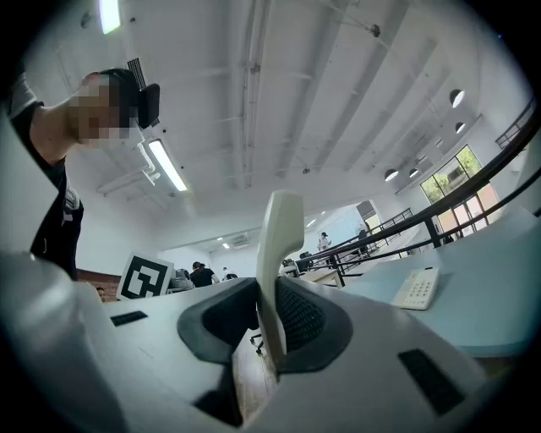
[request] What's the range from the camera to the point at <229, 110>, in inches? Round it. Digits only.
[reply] 79
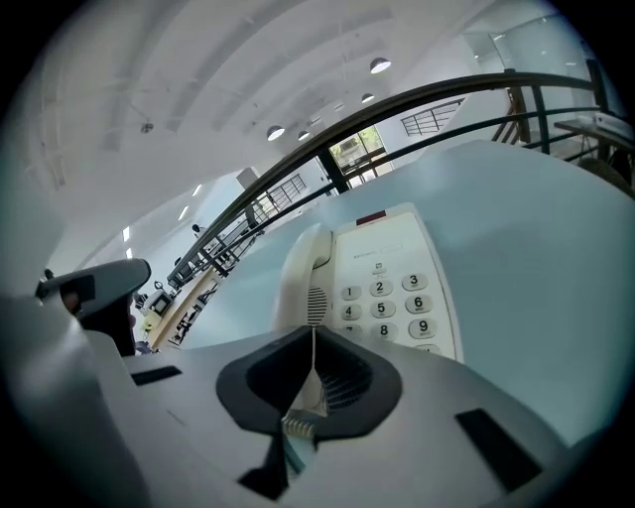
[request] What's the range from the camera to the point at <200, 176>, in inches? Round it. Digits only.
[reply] 126
